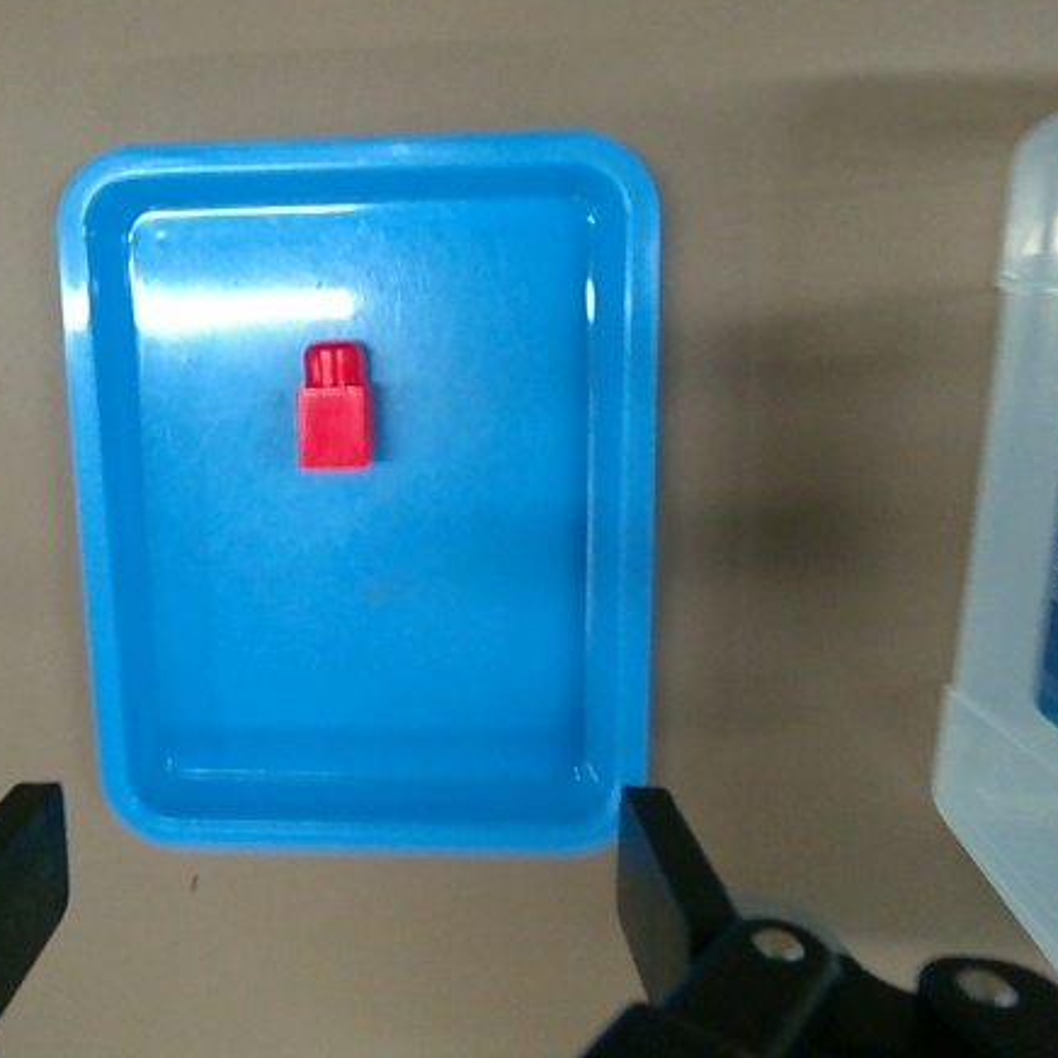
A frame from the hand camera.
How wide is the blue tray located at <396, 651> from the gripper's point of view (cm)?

26.4

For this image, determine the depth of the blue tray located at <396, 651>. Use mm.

472

